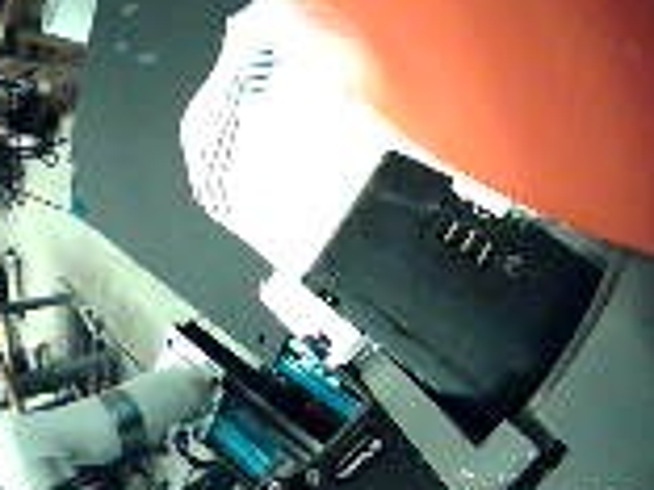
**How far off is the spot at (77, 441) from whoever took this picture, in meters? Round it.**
Depth: 0.25m.

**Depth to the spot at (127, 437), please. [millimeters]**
Roughly 314mm from the viewpoint.

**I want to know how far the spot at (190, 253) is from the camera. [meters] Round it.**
Around 0.35m.

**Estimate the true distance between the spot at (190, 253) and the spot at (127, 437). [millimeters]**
It's about 266mm.

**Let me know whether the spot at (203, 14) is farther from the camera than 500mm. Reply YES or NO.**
NO

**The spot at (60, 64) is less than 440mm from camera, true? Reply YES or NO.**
NO

